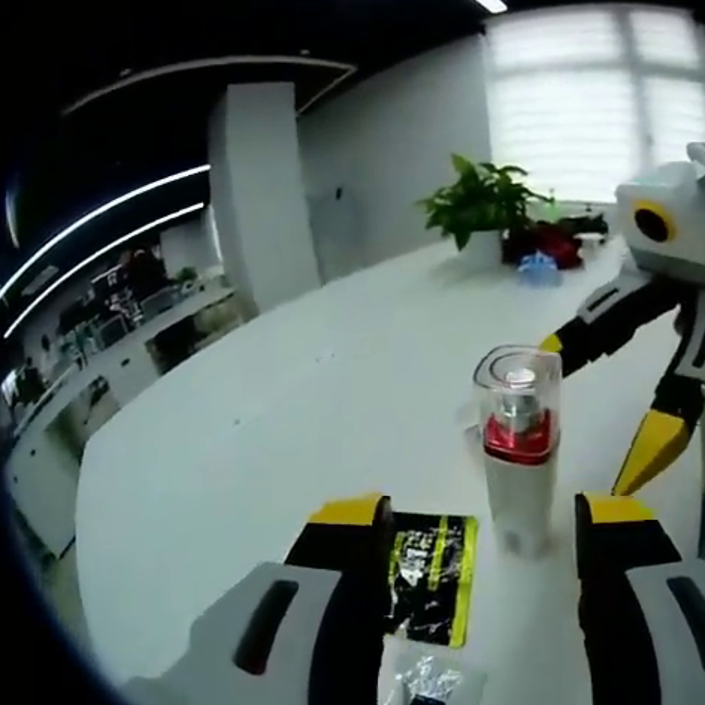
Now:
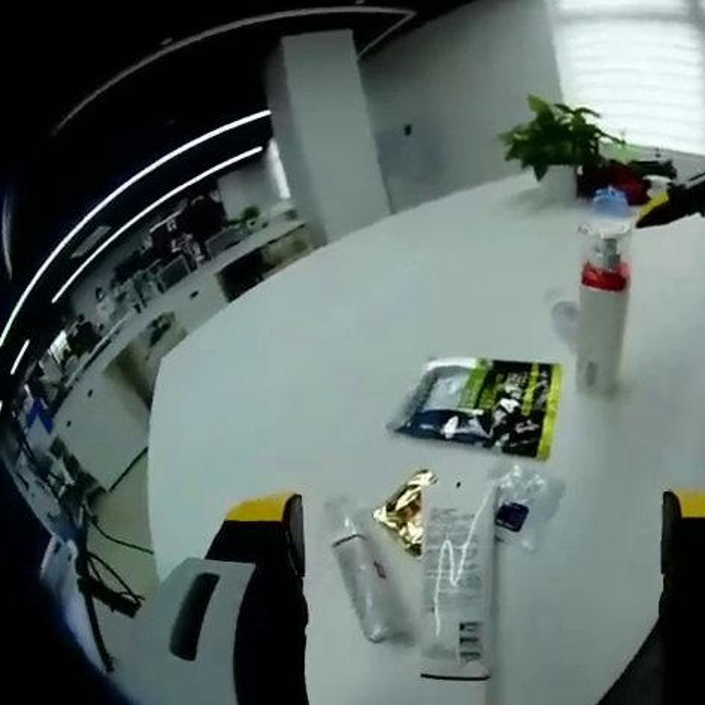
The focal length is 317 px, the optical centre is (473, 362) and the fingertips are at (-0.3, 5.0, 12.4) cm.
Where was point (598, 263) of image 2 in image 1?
[509, 424]
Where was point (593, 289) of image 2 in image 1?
[506, 462]
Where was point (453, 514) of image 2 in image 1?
out of view
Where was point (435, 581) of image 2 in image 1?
out of view
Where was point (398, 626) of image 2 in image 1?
out of view
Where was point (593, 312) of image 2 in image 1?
[509, 485]
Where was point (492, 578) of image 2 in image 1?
out of view
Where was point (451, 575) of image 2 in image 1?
out of view
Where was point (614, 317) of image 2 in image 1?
[538, 485]
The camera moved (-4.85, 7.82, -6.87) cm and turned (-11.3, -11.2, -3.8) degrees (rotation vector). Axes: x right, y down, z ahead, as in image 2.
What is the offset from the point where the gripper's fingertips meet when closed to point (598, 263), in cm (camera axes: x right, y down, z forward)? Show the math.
Same point in image 1: (509, 424)
Lens distortion: too large to triangulate
Estimated depth ≈ 21.8 cm
Right of the camera ≈ 9.4 cm
Down from the camera ≈ -7.5 cm
From the fingertips = (right, down, depth) − fingertips = (9.4, -7.5, 21.8) − (-0.3, 5.0, 12.4) = (9.7, -12.5, 9.4) cm
Between the fingers? no
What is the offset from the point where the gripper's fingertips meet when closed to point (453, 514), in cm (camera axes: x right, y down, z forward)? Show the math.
Same point in image 1: out of view, so can't triangulate
Estimated depth ≈ 21.2 cm
Right of the camera ≈ -1.5 cm
Down from the camera ≈ 11.1 cm
From the fingertips = (right, down, depth) − fingertips = (-1.5, 11.1, 21.2) − (-0.3, 5.0, 12.4) = (-1.2, 6.1, 8.8) cm
Between the fingers? no
